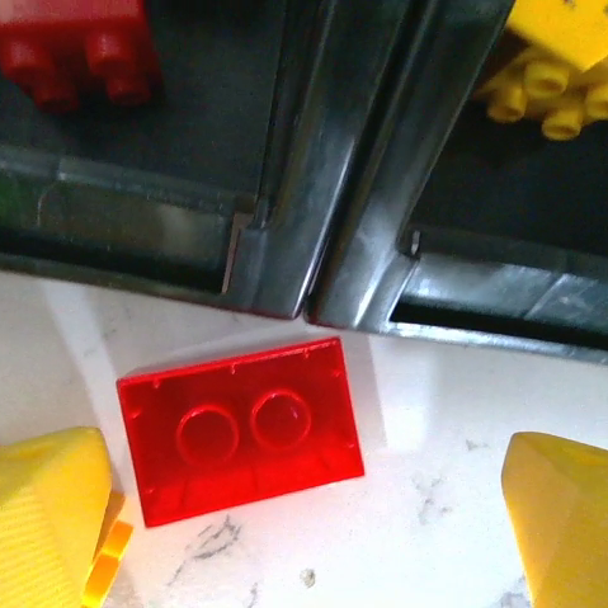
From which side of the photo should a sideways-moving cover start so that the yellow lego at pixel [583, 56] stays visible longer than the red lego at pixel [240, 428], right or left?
left
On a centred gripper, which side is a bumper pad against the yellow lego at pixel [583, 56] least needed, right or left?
left
